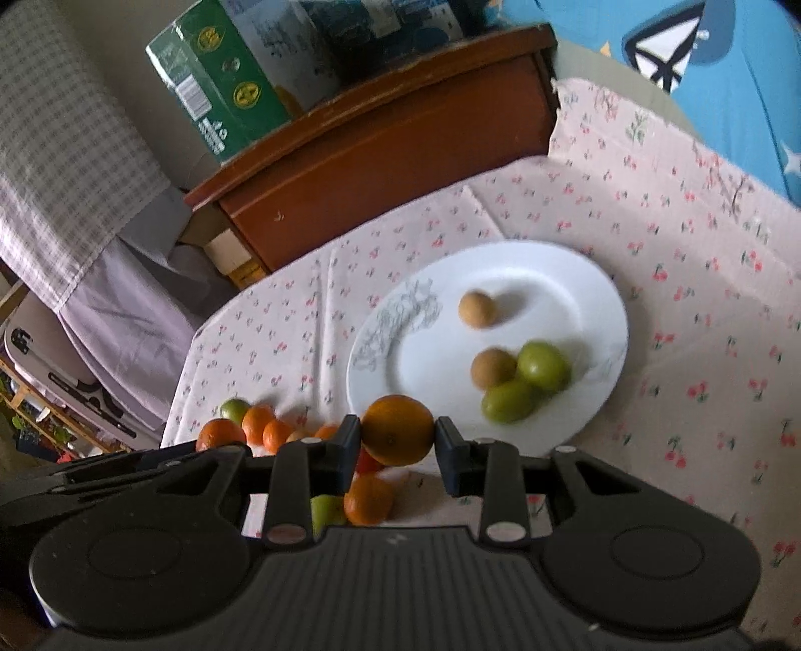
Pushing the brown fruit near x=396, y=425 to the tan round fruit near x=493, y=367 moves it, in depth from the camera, farther
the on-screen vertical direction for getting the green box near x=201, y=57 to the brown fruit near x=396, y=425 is down
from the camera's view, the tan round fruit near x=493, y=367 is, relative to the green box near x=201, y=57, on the right.
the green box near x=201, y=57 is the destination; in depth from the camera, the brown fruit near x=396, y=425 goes farther
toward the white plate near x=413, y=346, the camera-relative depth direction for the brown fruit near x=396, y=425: farther
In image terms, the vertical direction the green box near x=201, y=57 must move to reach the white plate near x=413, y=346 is down.
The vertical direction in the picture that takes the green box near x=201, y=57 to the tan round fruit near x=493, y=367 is down.
